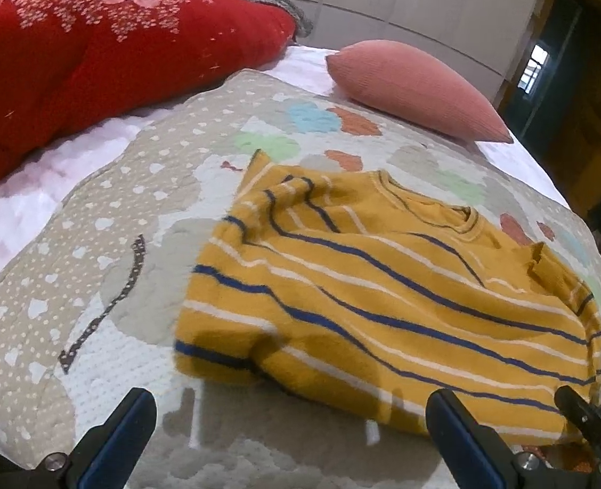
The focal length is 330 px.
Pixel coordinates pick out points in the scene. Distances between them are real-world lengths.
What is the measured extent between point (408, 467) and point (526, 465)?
0.124 meters

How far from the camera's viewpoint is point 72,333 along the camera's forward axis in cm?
16.0

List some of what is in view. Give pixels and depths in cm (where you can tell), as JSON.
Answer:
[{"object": "pink cushion", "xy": [411, 88], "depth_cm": 57.9}, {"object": "big red flowered pillow", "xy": [29, 88]}, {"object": "patterned quilt", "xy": [92, 257], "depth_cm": 21.0}, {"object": "small yellow shirt", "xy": [375, 301], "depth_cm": 20.3}]

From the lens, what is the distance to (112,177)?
288 millimetres

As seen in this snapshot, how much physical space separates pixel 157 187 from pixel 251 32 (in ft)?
1.564

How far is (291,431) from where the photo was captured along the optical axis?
0.155 metres

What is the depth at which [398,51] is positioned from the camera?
59.1 centimetres

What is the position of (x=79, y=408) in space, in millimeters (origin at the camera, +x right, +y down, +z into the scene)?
(-122, 84, 132)

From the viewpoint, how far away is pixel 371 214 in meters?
0.280

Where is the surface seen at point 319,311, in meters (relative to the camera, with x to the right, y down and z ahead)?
(0.010, 0.035, 0.167)

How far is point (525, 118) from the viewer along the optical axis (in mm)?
2542

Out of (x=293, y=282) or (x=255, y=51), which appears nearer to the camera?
(x=293, y=282)

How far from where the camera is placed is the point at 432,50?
1.754 m

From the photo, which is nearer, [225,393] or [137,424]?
[137,424]

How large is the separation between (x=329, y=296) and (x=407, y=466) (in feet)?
0.372

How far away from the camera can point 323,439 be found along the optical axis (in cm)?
15.6

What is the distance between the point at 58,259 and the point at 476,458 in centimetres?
27.6

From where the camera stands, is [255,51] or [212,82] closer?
[212,82]
